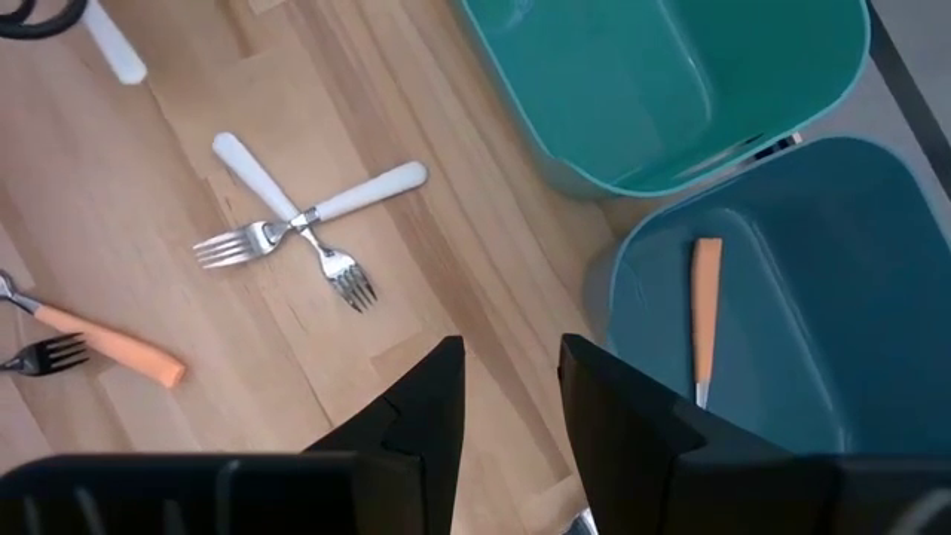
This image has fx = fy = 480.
Q: To place the teal bin at pixel (654, 75) at the blue bin at pixel (832, 283), would a person move it down or up in the picture?
[A] down
[B] up
A: [A] down
Q: To withdraw sideways from the blue bin at pixel (832, 283), should the gripper move to the left or to the right?
[A] right
[B] left
A: [B] left
Q: Which side of the gripper jaws is the teal bin at pixel (654, 75) on in the image, right or left?
[A] right
[B] left
A: [A] right
Q: If the gripper moves 610 mm forward, will its fingertips overshoot the teal bin at pixel (654, 75)?
[A] No
[B] Yes
A: [B] Yes
